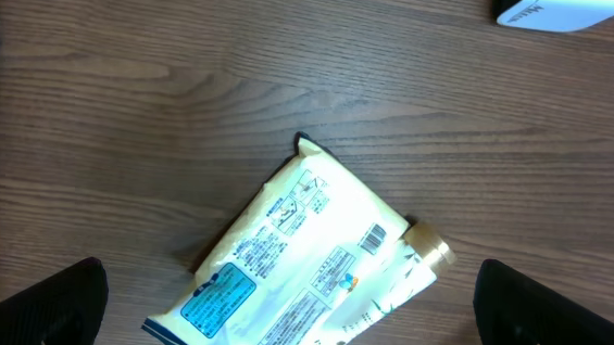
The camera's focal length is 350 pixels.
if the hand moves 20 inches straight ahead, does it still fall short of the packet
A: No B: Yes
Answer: A: No
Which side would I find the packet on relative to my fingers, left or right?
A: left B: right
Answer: B: right
